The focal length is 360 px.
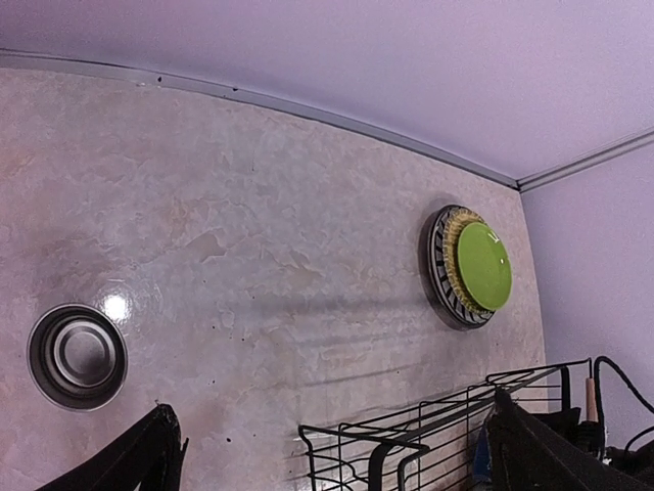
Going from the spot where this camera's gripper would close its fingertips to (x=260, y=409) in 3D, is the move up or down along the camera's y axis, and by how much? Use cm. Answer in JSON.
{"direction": "down", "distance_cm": 12.1}

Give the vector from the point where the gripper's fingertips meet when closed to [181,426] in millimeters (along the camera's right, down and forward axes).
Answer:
(-143, 123, 206)

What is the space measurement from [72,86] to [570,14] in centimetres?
59.8

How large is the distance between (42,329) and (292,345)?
10.19 inches

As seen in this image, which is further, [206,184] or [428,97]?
[428,97]

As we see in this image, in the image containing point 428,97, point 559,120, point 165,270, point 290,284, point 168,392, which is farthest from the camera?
point 559,120

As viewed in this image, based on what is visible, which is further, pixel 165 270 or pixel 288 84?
pixel 288 84

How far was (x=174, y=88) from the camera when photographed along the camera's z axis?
15.08 inches

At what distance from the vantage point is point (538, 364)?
71.1 cm

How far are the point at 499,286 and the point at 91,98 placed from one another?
0.65m

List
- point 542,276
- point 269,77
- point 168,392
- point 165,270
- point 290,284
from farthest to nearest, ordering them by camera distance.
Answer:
point 542,276 → point 269,77 → point 290,284 → point 165,270 → point 168,392

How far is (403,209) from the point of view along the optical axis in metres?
0.55

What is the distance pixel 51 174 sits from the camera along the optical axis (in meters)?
0.28

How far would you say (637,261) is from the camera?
24.56 inches

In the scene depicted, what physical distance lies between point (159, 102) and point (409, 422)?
52.1cm

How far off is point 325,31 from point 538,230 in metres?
0.78

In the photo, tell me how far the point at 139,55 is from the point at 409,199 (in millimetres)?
441

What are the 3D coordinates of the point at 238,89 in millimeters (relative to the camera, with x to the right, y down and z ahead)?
(-122, -213, 451)

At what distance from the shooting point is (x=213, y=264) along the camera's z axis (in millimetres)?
361

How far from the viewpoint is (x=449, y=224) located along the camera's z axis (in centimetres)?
54.0

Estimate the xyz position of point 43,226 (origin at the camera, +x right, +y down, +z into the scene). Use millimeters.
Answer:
(-269, -19, 268)

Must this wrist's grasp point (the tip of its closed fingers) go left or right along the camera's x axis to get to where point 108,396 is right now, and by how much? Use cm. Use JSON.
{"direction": "left", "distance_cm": 16.1}

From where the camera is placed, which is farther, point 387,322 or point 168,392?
point 387,322

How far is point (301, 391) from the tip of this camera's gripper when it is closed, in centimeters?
31.0

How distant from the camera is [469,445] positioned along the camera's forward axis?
1.701ft

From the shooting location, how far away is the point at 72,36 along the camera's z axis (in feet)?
0.95

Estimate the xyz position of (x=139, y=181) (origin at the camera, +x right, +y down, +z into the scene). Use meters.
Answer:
(-0.194, -0.067, 0.334)
